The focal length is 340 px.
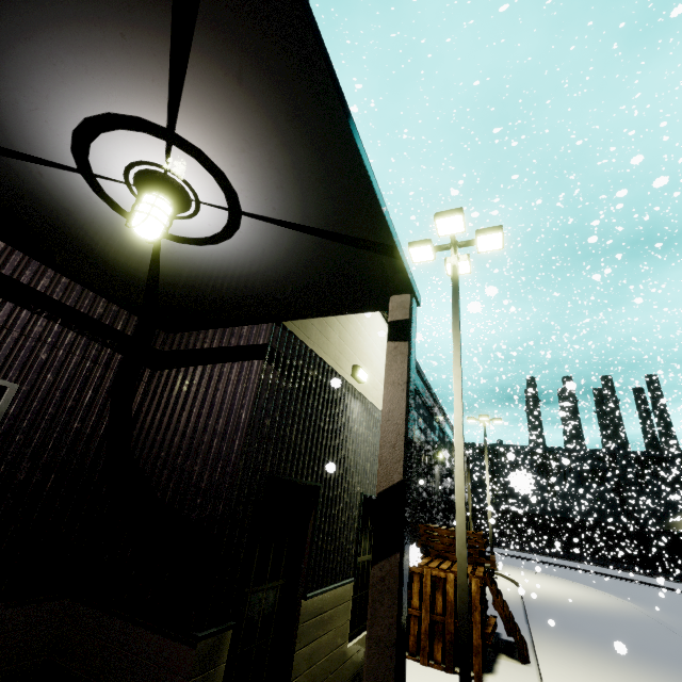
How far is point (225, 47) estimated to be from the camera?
1.78m

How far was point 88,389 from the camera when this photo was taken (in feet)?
14.2

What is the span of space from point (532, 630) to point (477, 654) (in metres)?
4.79

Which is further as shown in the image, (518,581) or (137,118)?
(518,581)

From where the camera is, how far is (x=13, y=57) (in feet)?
6.39

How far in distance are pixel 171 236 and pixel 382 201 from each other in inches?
79.1

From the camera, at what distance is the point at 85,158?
252cm

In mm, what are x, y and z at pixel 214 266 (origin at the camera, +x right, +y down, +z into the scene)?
(-1329, -780, 3590)

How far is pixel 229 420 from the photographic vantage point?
4.18 m

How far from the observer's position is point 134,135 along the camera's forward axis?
7.57ft

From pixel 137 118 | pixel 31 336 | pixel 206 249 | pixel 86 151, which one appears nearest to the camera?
pixel 137 118

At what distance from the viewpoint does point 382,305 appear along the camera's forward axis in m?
3.88

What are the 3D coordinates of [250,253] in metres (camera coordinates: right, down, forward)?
(-0.87, -0.85, 3.30)

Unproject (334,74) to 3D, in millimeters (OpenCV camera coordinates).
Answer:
(-39, -1488, 1901)

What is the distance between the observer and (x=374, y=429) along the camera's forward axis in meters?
8.11

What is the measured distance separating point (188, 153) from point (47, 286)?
294cm

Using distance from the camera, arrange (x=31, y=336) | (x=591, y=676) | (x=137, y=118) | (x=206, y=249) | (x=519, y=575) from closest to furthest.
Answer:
(x=137, y=118) → (x=206, y=249) → (x=31, y=336) → (x=591, y=676) → (x=519, y=575)

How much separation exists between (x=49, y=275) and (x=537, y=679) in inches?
491

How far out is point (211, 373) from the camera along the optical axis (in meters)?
4.66

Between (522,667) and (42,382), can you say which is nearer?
(42,382)

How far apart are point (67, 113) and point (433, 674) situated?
11014 millimetres

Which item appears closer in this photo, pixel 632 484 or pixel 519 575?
pixel 519 575

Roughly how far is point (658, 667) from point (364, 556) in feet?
29.3
